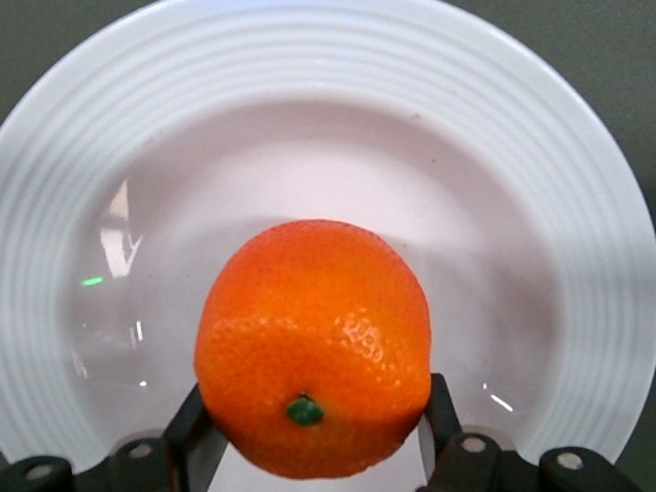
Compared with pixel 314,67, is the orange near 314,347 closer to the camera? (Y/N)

Y

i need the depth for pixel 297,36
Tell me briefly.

Maybe 13.8cm.

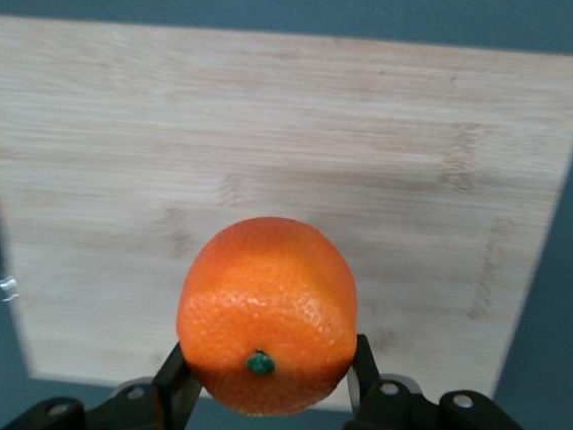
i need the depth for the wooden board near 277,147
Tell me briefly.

Maybe 21.4cm.

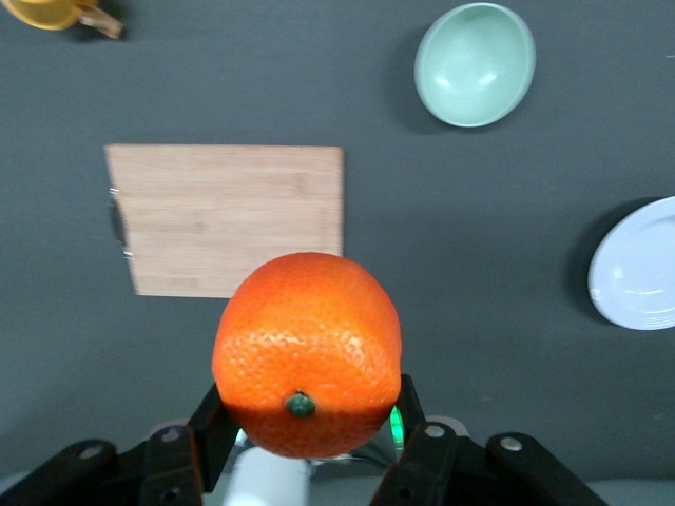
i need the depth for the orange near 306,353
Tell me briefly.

Maybe 12.5cm.

